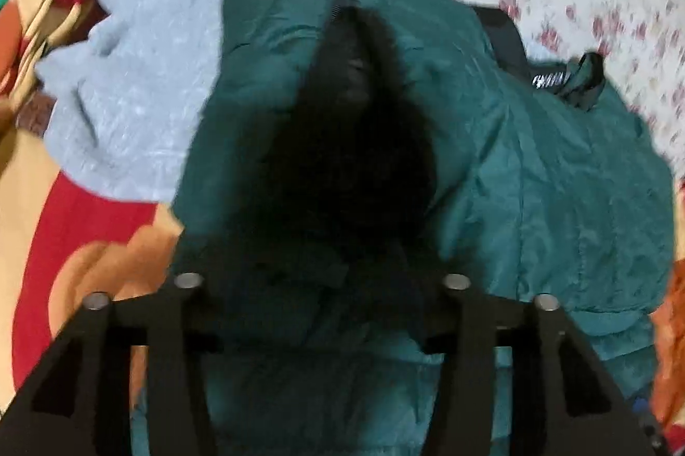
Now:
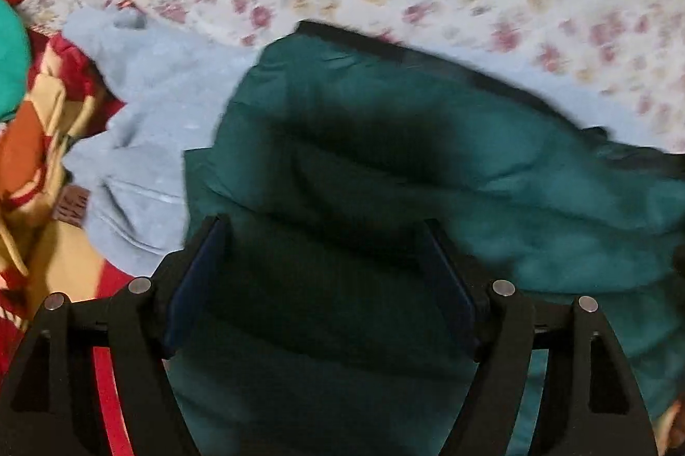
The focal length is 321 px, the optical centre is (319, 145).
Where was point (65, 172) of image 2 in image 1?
[36, 79]
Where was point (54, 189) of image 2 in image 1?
[21, 94]
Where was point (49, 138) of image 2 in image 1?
[26, 41]
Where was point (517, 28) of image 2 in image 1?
[521, 2]
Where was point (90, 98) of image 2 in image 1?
[77, 6]
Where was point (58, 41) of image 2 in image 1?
out of view
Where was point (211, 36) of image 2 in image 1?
out of view
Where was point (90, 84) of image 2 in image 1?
out of view
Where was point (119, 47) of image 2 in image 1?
out of view
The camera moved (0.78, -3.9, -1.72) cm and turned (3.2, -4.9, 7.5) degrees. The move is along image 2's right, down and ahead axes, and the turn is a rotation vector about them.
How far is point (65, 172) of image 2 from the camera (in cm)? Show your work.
Match in image 1: (36, 79)
Lens distortion: too large to triangulate
Estimated depth ≈ 22.4 cm
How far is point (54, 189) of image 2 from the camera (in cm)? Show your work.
Match in image 1: (21, 94)
Lens distortion: too large to triangulate
Estimated depth ≈ 21.1 cm
